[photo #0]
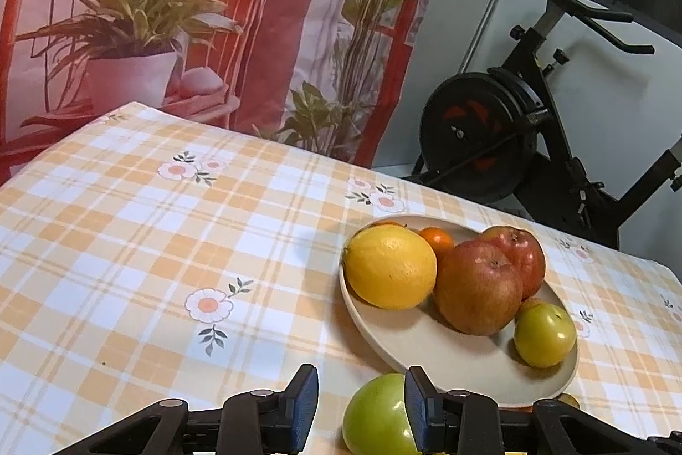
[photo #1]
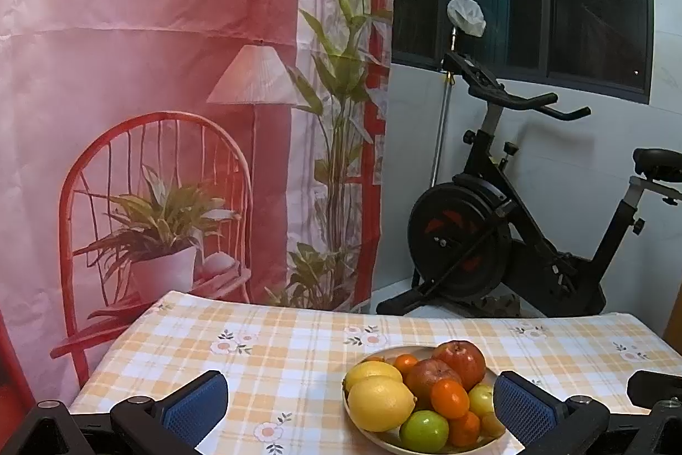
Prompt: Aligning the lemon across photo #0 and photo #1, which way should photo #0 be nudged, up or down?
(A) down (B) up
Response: (A) down

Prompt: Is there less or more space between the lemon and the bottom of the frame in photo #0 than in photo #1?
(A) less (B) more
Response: (B) more

